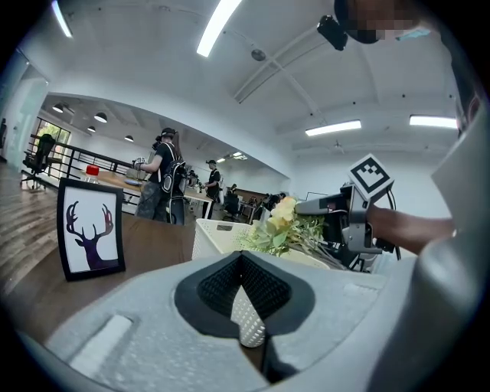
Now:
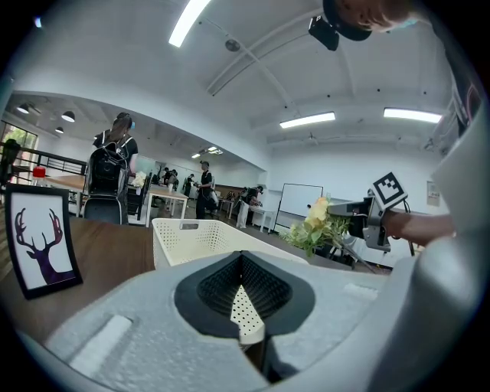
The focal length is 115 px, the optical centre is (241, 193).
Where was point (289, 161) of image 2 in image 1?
[314, 169]
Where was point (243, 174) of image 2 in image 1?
[267, 181]
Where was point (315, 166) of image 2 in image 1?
[341, 175]
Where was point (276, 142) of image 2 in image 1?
[301, 149]
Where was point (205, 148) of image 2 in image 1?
[230, 153]
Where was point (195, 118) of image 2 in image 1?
[223, 125]
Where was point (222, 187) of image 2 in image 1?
[245, 192]
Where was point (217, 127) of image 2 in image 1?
[244, 134]
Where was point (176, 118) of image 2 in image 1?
[205, 124]
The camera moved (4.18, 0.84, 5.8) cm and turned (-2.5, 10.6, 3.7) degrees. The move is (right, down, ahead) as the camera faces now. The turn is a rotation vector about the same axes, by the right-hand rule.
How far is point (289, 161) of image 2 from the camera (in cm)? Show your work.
Match in image 1: (314, 169)
Lens distortion: too large to triangulate
Depth by eye ~ 367.3 cm
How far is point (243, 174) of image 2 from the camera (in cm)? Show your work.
Match in image 1: (267, 181)
Lens distortion: small
With the camera's turn undone = (267, 181) rotated by (2.5, -10.6, -3.7) degrees = (244, 175)
Parallax in x = 244 - 243 = 1 px, too small to triangulate
Depth by eye ~ 495.0 cm
